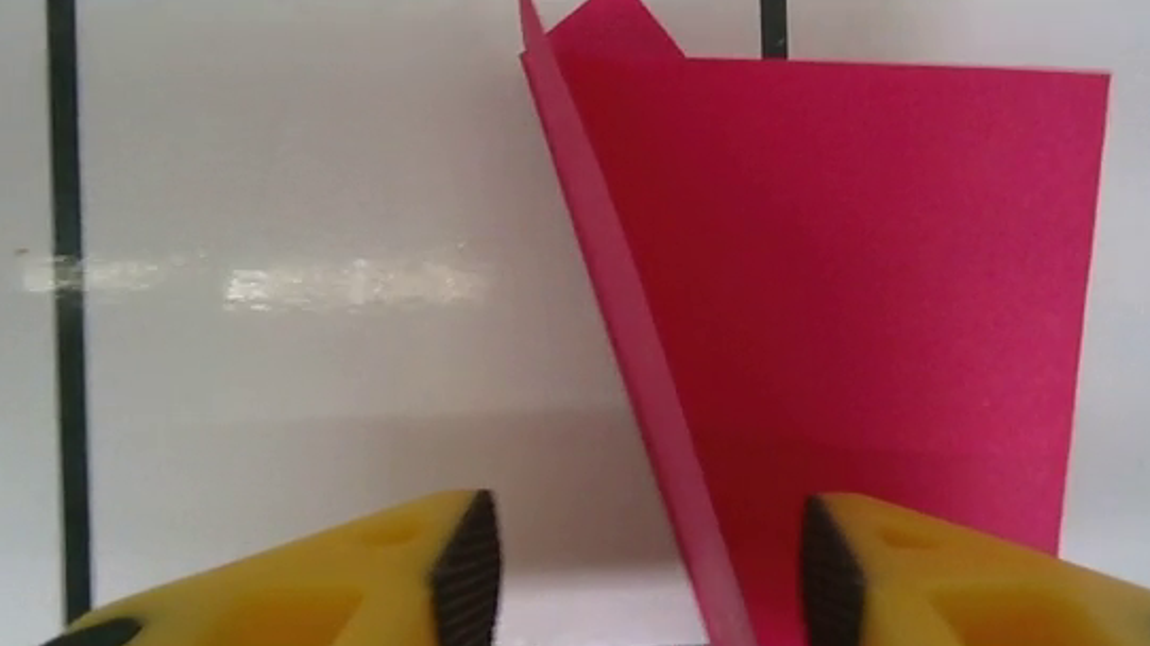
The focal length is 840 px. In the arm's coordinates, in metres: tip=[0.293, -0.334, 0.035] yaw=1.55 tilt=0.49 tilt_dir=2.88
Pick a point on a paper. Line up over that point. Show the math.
Paper: at (876, 283)
Going straight down, the gripper lands at: (625, 464)
Error right in the image ≈ 0.035 m
Error up in the image ≈ 0.026 m
Image right, in the arm's axes = (cos(yaw), sin(yaw)) = (cos(1.55), sin(1.55)) = (0.021, 1.000)
Image up, in the arm's axes = (-sin(yaw), cos(yaw)) = (-1.000, 0.021)
Move = error right × image right + error up × image up = 0.035 × (0.021, 1.000) + 0.026 × (-1.000, 0.021) = (-0.025, 0.036) m
Goal = tip + move = (0.293, -0.334) + (-0.025, 0.036) = (0.268, -0.298) m
Length of the move = √((-0.025)² + 0.036²) = 0.044 m
Already lined up (within 0.02 m)? 0.044 ≥ 0.02, so no
